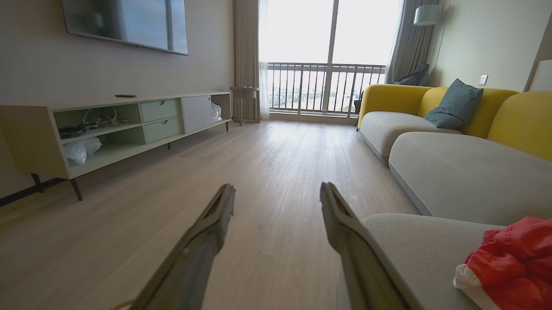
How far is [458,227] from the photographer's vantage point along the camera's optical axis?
1.368 feet

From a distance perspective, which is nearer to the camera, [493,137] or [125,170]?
[493,137]

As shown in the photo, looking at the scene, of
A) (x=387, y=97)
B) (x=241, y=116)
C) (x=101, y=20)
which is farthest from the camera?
(x=241, y=116)

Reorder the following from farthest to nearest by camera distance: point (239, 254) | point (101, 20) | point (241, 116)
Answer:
point (241, 116) > point (101, 20) > point (239, 254)

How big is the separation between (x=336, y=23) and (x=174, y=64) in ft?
8.160

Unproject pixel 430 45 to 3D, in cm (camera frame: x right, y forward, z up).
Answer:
(208.8, 282.2, 148.4)

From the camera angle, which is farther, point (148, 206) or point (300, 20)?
point (300, 20)

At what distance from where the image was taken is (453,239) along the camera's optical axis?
0.383 meters

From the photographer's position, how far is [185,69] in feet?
7.735

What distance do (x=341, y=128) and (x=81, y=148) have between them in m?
2.873

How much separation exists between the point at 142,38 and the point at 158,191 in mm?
1320

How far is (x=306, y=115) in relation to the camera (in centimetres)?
361.6

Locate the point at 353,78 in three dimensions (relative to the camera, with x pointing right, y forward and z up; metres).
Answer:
(1.262, 3.429, 1.239)

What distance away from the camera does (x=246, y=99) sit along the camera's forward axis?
11.024ft

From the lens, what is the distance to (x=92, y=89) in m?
1.439

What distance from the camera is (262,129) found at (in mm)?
2927

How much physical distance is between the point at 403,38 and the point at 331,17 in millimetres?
1098

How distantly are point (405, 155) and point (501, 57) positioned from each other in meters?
1.323

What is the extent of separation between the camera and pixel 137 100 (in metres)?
1.380

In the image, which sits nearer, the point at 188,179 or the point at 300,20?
the point at 188,179

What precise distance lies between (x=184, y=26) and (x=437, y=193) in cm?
258.3

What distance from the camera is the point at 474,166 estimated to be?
81.2 centimetres

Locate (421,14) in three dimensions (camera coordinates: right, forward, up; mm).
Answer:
(1830, 2595, 1768)
